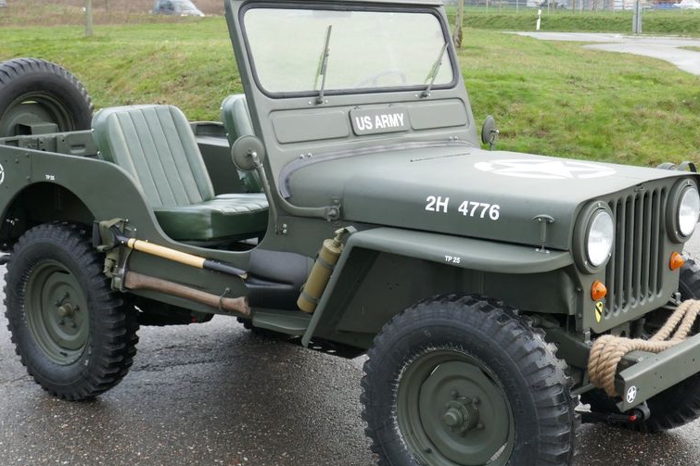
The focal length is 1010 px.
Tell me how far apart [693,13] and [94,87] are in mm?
32338

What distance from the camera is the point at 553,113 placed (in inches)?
503

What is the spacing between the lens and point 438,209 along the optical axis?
3655mm

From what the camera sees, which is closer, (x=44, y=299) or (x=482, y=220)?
(x=482, y=220)

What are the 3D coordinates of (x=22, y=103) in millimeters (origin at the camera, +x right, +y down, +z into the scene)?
(-1795, -712, 5599)

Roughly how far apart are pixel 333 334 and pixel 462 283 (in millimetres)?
627

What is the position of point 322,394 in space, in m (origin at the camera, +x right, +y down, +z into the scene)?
(-0.14, 0.79, 4.94)

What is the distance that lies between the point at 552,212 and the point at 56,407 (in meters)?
2.65

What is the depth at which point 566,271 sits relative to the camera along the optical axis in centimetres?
349

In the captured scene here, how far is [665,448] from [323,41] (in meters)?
2.31

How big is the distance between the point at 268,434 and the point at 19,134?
2338mm

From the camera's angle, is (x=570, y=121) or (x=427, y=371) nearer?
(x=427, y=371)

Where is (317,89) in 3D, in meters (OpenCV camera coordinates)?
(-0.14, -0.63, 4.43)

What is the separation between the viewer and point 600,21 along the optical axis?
41.3m

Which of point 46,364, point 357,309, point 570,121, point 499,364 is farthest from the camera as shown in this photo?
point 570,121

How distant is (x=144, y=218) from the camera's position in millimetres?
4480

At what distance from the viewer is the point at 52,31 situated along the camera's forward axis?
106 feet

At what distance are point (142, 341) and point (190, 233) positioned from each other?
1448 mm

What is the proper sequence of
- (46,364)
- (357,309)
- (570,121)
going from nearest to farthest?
(357,309) < (46,364) < (570,121)

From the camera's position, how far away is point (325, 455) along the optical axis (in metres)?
4.24

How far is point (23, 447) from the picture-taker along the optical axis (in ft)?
14.2

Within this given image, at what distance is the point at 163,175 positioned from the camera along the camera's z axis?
4.96 m
